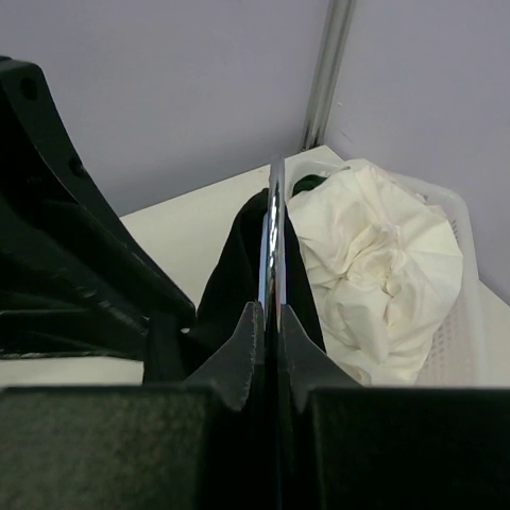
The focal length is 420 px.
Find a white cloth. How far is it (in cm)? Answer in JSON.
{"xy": [381, 254], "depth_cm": 50.1}
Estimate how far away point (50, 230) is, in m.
0.152
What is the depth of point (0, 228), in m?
0.139
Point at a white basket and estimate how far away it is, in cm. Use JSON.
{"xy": [457, 358], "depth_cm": 46.0}
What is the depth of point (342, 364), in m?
0.452
